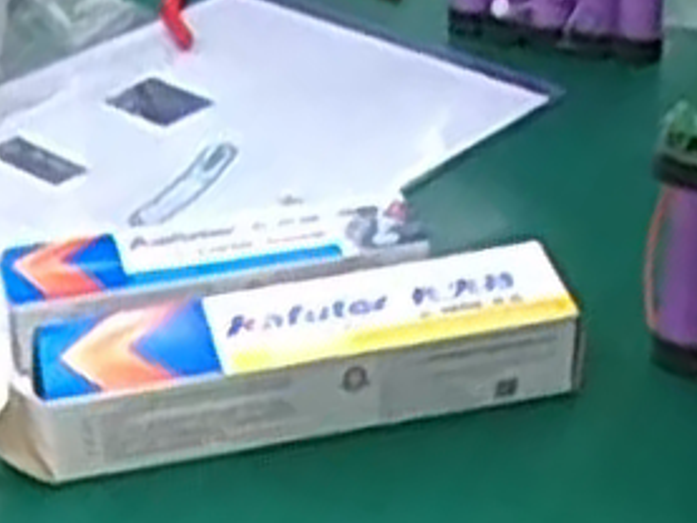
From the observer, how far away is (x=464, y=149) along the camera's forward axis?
0.810 meters

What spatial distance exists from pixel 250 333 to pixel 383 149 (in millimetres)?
308

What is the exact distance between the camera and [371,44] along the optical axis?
2.693 ft

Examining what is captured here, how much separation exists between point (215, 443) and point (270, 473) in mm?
21

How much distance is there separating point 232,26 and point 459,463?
1.239 feet

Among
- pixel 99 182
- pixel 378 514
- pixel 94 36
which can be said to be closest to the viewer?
pixel 378 514

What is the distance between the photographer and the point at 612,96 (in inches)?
30.86

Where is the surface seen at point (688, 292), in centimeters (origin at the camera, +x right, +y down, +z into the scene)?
(11.5, 1.1, 56.9)

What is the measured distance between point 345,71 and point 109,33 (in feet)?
0.380

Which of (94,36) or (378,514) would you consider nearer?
(378,514)

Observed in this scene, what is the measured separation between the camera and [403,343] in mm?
544

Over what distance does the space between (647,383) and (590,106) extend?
0.226 metres

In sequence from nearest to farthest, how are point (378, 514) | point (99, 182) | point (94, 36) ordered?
point (378, 514), point (99, 182), point (94, 36)

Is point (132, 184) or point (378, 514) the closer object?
point (378, 514)

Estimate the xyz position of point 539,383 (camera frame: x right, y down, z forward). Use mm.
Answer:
(64, 41, 569)

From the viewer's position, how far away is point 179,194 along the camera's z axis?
0.697 metres

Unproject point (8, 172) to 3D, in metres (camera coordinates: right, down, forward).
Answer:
(-0.143, -0.038, 0.731)

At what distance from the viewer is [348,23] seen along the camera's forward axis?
0.850 m

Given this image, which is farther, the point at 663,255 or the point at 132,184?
the point at 132,184

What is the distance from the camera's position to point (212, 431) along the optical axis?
1.797 feet

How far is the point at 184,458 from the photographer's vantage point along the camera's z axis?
21.67 inches

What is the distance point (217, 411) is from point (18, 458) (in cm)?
6.4

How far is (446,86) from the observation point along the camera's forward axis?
801mm
